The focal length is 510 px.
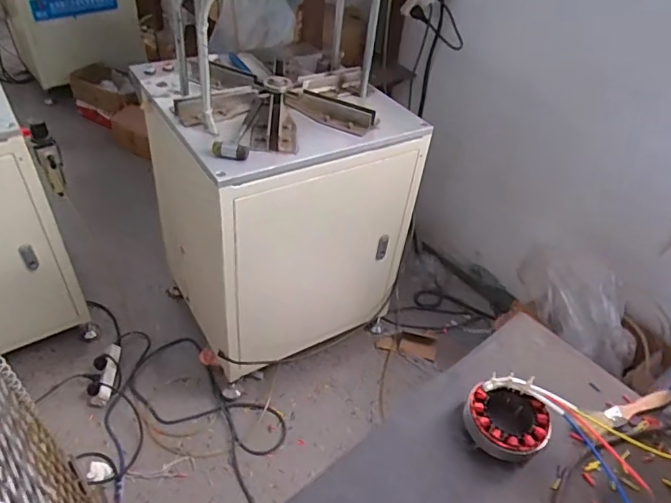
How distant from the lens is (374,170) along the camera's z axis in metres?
1.189

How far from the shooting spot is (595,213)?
1.385m

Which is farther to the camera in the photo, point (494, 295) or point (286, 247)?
point (494, 295)

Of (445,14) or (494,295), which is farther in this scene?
(494,295)

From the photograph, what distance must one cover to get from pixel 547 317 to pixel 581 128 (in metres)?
0.504

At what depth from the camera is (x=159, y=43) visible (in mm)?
2622

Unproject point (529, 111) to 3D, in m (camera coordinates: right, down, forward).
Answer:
(0.553, -0.403, 1.485)

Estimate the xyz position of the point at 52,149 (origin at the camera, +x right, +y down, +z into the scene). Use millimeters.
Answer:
(-684, -248, 1204)

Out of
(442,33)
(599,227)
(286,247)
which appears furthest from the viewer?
(442,33)

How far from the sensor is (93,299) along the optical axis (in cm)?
154.4

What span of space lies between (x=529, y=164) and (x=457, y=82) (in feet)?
1.111

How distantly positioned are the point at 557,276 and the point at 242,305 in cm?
79.4

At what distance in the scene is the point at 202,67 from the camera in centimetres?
100.2

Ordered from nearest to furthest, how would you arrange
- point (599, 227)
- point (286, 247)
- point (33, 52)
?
point (286, 247) → point (599, 227) → point (33, 52)

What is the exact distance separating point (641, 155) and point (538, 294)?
419 mm

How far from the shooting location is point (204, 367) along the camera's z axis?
148.3cm

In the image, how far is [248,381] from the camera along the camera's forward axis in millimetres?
1456

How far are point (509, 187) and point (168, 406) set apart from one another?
1222 mm

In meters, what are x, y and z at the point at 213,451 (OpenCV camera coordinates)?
(-0.321, 0.528, 1.331)

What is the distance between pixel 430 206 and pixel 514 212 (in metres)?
0.347

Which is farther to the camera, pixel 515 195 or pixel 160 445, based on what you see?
pixel 515 195

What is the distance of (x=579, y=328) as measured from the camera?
1286 millimetres

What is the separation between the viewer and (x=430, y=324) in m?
1.686
